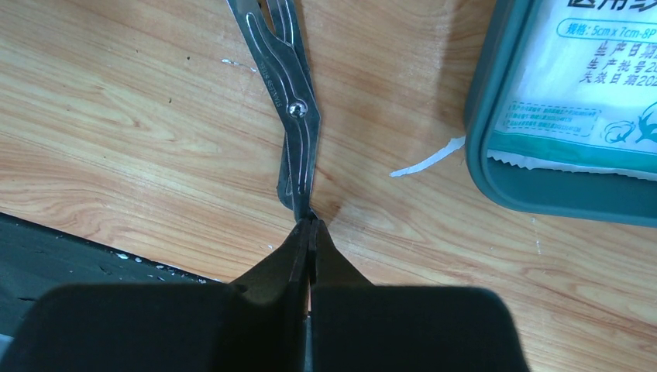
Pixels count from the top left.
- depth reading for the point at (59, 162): 14.9 centimeters.
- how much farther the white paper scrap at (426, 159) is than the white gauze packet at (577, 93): 2.8 centimeters.
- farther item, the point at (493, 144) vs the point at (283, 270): The point at (493, 144).
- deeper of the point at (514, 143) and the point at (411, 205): The point at (411, 205).
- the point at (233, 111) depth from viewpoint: 12.6 centimeters.
